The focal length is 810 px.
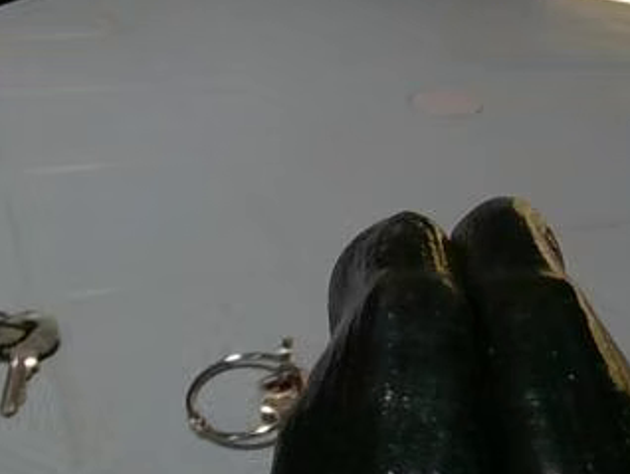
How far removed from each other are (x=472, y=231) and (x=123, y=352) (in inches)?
9.23

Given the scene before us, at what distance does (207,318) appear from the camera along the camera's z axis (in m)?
0.324

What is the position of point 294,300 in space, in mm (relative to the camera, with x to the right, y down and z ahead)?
(-8, 25, 335)

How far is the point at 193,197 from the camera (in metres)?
0.404

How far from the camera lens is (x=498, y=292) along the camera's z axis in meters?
0.074

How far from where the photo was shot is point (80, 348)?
0.308 meters

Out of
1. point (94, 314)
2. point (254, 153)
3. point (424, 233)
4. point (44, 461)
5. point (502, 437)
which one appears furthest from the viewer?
point (254, 153)

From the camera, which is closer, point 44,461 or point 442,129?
point 44,461

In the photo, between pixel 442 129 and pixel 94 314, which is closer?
pixel 94 314

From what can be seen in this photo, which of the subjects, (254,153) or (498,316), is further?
(254,153)

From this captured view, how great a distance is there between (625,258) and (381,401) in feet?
1.121

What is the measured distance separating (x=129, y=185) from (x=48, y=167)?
0.155 ft

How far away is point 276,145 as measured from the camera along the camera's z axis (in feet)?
1.503

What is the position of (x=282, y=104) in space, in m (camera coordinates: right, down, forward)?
(-0.020, -0.085, 0.507)

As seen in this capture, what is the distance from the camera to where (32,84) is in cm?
51.6

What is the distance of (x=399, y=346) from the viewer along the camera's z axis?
2.62 inches

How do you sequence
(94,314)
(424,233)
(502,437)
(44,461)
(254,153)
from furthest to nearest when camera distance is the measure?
(254,153) > (94,314) > (44,461) > (424,233) > (502,437)

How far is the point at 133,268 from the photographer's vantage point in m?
0.352

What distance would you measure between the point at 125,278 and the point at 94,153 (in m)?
0.120

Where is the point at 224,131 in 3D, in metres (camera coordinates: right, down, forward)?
(-0.052, -0.062, 0.470)

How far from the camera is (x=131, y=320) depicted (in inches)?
12.68

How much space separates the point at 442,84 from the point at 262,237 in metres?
0.236

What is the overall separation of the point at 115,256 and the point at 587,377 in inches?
12.35
